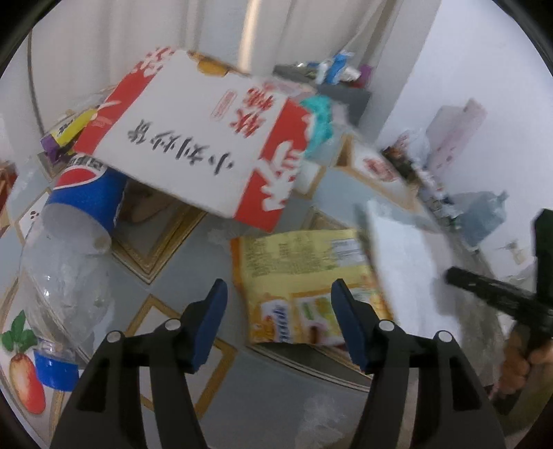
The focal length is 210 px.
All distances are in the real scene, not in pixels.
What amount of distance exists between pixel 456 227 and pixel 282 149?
1.49 meters

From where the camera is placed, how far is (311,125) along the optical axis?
148 mm

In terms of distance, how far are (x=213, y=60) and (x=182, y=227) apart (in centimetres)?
13.4

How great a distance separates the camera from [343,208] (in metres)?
0.20

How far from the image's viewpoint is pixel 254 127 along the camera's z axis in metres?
0.13

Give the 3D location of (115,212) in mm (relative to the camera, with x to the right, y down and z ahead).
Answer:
(-101, -13, 107)

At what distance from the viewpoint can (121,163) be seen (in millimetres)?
95

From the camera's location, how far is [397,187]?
0.816 ft

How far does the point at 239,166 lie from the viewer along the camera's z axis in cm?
12.7

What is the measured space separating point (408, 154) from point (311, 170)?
4.673ft

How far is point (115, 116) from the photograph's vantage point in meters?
0.09

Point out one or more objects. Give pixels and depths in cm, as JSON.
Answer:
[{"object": "yellow snack wrapper", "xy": [304, 273], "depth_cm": 13.7}]

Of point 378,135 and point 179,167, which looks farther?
point 378,135

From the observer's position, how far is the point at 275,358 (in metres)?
0.11

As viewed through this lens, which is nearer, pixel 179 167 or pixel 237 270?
pixel 179 167

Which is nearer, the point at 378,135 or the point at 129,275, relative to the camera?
the point at 129,275

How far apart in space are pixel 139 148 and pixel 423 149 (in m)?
1.67

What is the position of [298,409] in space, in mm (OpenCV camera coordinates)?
(13, 105, 95)
